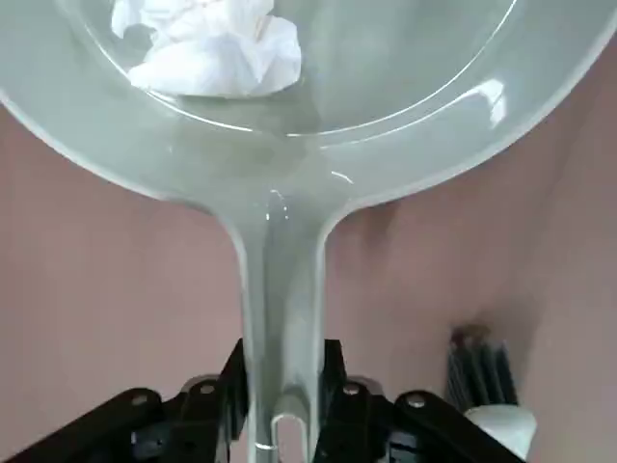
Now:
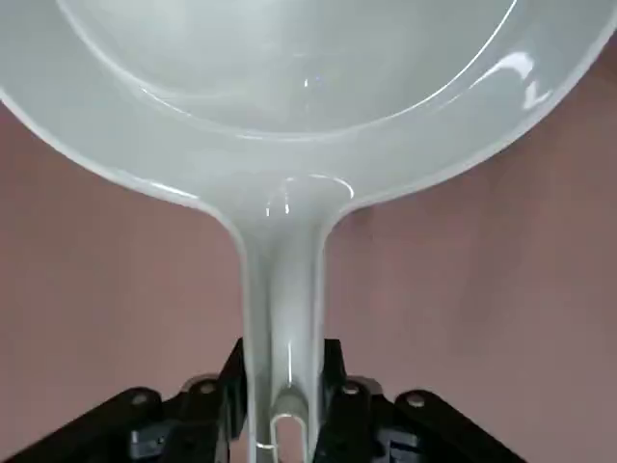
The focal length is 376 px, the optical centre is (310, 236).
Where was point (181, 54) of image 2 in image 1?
out of view
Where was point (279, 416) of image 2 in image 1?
moved
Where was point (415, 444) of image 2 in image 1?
on the gripper
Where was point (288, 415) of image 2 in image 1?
moved
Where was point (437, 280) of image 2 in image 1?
out of view
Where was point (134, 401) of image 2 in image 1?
on the gripper
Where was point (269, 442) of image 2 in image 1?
moved
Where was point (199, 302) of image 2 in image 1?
out of view
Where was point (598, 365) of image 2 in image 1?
out of view
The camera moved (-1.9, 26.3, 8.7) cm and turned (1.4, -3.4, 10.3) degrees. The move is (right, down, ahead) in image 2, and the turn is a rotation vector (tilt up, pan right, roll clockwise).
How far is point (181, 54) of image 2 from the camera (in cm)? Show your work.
Same point in image 1: out of view, so can't triangulate
Depth by eye: about 15.0 cm
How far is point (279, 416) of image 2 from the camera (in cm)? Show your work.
Same point in image 1: it moved, so can't triangulate
Depth by eye: about 12.4 cm
